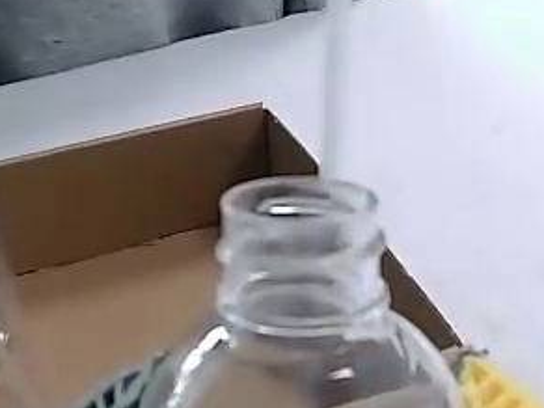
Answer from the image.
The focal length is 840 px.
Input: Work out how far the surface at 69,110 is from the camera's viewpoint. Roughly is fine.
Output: 44 centimetres.
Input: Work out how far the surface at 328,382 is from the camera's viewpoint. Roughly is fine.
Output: 10 centimetres.
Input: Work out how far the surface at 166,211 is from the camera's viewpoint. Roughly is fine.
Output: 34 centimetres.
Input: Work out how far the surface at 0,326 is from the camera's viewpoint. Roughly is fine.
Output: 24 centimetres.
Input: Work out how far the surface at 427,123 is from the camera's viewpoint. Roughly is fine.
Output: 41 centimetres.
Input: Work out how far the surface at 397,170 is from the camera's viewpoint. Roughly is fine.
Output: 38 centimetres.
